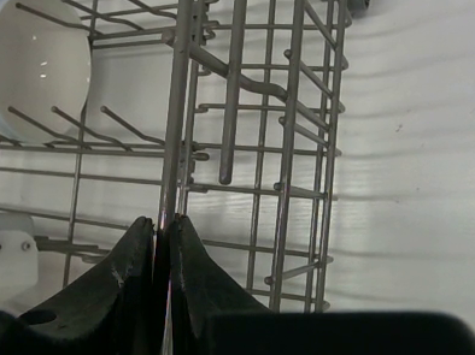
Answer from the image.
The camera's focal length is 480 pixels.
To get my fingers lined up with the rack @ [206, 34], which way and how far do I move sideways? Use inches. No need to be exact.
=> About 1 in right, I think.
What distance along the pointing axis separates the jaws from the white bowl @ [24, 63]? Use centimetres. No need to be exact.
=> Around 21 cm forward.
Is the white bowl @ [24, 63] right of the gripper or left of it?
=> Left, judging by the image.
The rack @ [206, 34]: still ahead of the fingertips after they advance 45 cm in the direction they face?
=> No
